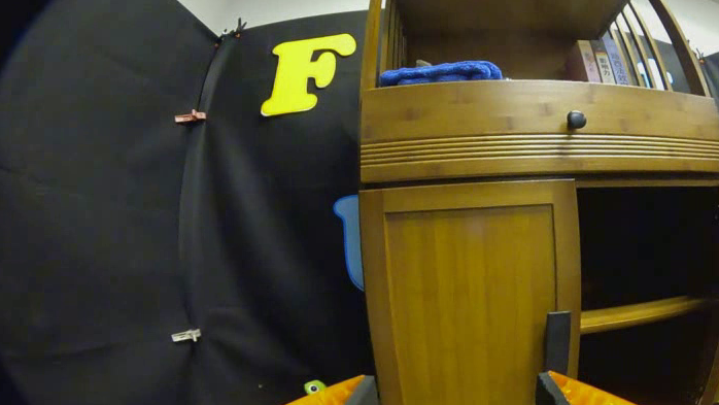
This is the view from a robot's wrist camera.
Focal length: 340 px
Is the surface at [573, 251] or the surface at [461, 96] the nearer one?
The surface at [573, 251].
Depth to the surface at [575, 48], please.
0.597 m.
What's nearer the camera in this picture, the surface at [417, 387] or the surface at [551, 52]?
The surface at [417, 387].
Give me the depth of the surface at [560, 386].
0.102 m.
What's the z-distance of the surface at [296, 276] from the camera?
0.887 m.
